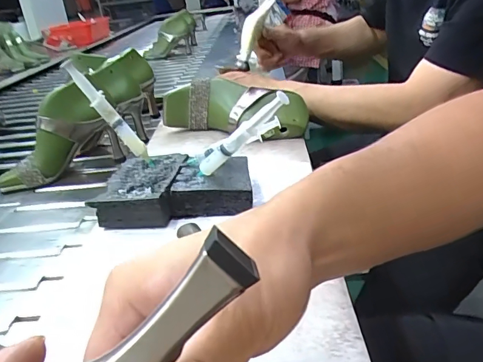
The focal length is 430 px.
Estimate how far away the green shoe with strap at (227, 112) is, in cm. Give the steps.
Edges: (162, 98), (309, 118)
Actual size ≈ 23.5 cm
Size in pixels = √((309 - 162)² + (118 - 98)²) = 148 px
Depth = focal length × actual size / size in pixels = 430 × 23.5 / 148 = 68.3 cm
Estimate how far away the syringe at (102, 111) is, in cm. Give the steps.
Edges: (65, 61), (149, 163)
Actual size ≈ 15.8 cm
Size in pixels = √((149 - 65)² + (163 - 61)²) = 132 px
Depth = focal length × actual size / size in pixels = 430 × 15.8 / 132 = 51.5 cm
